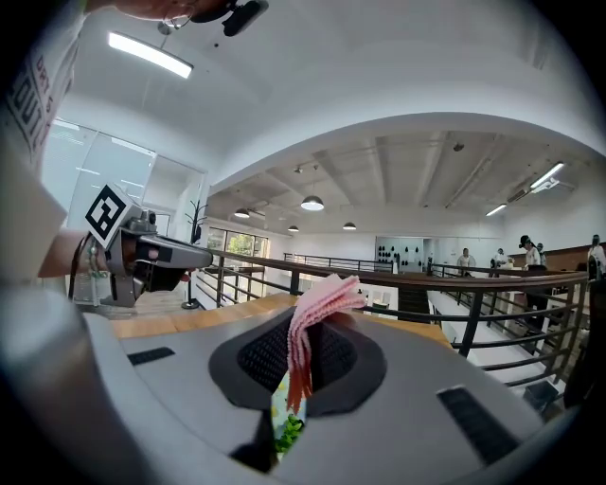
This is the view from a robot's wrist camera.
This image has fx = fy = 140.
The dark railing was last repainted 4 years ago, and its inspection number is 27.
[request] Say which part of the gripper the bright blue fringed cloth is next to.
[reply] The fringed cloth is pink rather than bright blue, and it is between the dark gripper fingers.
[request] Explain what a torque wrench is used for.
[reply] A torque wrench is used to tighten a bolt or nut to a specific torque.
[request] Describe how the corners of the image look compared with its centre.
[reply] The corners are dark, with a rounded black border, while the centre is brighter.
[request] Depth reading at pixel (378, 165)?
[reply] 3.34 metres
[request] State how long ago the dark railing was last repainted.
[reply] The dark railing was last repainted 4 years ago.
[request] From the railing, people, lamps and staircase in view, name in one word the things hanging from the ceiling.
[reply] Lamps
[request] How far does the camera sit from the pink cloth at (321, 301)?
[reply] 0.08 metres
